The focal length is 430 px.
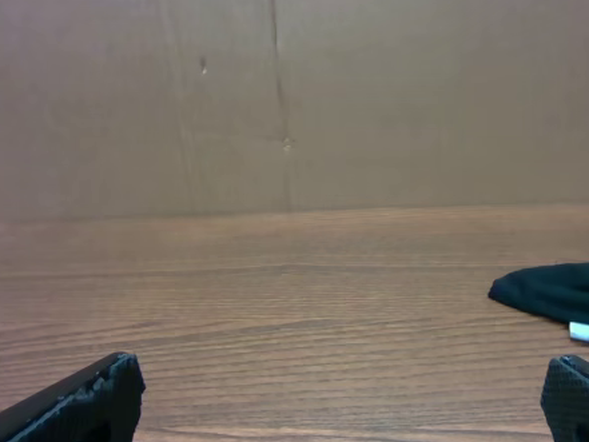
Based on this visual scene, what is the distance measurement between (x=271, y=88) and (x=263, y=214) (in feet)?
0.592

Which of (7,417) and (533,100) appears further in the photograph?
(533,100)

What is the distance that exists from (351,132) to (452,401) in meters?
0.388

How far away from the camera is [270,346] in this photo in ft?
1.269

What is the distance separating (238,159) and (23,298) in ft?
1.001

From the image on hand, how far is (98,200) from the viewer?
0.692 meters

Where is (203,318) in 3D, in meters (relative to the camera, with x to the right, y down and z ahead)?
(-0.087, 0.095, 0.436)

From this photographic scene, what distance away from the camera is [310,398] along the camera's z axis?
1.074 feet

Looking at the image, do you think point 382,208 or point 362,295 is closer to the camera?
point 362,295

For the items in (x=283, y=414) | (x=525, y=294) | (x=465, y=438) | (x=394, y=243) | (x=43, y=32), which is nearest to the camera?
(x=465, y=438)

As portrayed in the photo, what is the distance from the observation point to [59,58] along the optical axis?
0.612 m

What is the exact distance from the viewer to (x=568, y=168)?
1.877 ft

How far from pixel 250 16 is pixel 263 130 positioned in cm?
14.5

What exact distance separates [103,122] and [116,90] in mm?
52

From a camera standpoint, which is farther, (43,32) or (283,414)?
(43,32)

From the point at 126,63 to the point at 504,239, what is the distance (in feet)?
1.782

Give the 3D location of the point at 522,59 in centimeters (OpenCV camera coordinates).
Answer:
(29.6, -21.0, 52.8)

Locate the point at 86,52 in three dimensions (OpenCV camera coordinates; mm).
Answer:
(-274, -224, 604)

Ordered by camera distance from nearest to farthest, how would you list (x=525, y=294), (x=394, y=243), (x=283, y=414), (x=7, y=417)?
1. (x=7, y=417)
2. (x=283, y=414)
3. (x=525, y=294)
4. (x=394, y=243)

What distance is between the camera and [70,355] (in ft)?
1.339

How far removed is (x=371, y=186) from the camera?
0.623 meters

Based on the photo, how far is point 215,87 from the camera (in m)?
0.599

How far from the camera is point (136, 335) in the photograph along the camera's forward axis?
0.423 m
